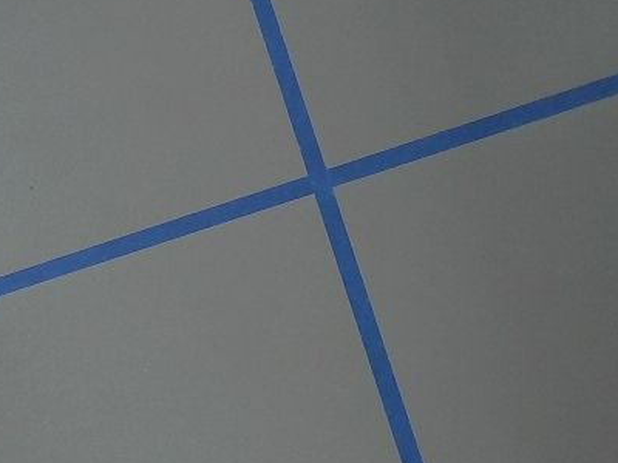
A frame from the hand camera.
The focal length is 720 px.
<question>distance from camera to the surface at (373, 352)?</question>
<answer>37.3 cm</answer>
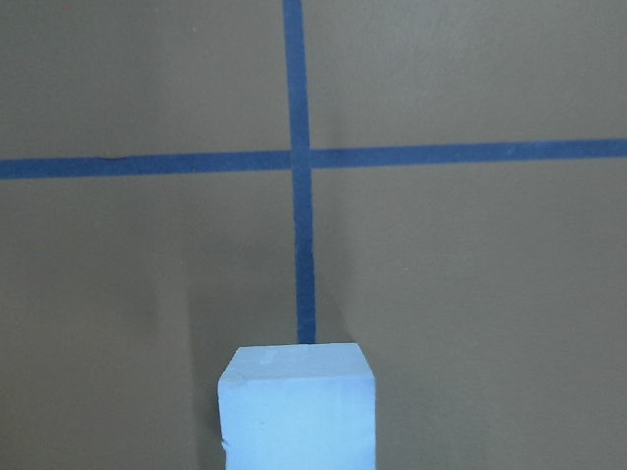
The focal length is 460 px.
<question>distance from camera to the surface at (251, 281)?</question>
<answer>23.6 cm</answer>
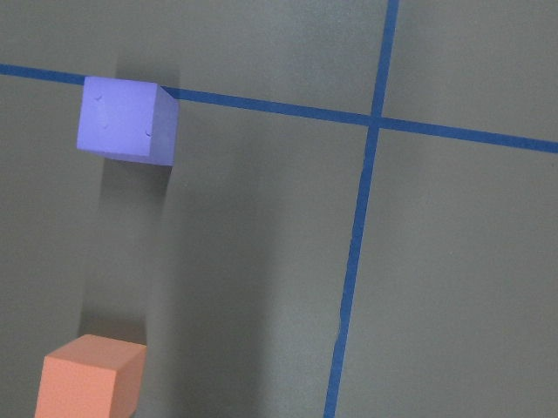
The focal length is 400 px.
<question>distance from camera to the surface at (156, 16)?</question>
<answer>38.6 cm</answer>
